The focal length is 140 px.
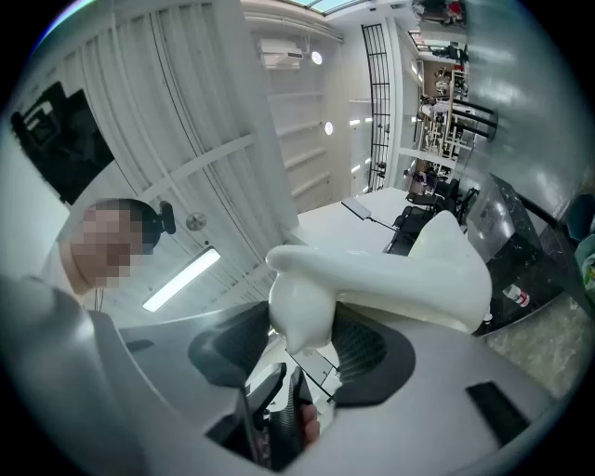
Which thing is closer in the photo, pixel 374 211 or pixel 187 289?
pixel 187 289

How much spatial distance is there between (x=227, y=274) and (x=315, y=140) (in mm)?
7408

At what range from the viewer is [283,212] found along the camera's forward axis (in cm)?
230.9

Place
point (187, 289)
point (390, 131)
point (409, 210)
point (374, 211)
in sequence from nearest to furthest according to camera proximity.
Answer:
1. point (187, 289)
2. point (409, 210)
3. point (374, 211)
4. point (390, 131)

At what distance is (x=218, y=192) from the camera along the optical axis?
1.614 meters

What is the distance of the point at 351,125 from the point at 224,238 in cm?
779.3

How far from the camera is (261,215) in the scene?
224.7 centimetres

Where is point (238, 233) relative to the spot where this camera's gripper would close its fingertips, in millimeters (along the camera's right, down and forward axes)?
(-921, -79, 1986)

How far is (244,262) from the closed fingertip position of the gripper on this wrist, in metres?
2.548

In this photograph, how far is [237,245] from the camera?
217.4 centimetres

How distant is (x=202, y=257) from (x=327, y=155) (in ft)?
27.369

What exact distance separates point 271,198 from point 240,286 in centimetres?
173.4

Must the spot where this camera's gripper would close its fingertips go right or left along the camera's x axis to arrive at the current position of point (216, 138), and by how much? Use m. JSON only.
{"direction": "left", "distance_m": 0.934}

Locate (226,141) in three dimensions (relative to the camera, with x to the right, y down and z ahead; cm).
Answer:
(-85.5, -111.7, 139.2)

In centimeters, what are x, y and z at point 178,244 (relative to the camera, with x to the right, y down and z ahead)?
(-152.9, 11.0, 147.5)

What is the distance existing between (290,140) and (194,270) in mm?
6375

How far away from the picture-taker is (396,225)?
88.33 inches

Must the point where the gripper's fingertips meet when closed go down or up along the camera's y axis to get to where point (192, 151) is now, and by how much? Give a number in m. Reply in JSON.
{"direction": "up", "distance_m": 0.976}

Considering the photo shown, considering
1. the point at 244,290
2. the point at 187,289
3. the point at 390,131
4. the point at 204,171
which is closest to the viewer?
the point at 204,171

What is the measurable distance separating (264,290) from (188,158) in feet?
9.681

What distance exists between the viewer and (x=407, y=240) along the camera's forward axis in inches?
80.23

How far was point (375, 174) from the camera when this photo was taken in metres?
7.040

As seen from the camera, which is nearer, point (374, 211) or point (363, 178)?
point (374, 211)

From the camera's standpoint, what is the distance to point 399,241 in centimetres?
203.7

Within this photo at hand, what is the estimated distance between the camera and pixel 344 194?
28.166 feet

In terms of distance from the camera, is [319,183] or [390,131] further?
[319,183]

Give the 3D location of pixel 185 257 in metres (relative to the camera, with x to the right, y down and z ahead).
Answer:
(-1.532, 0.294, 1.608)
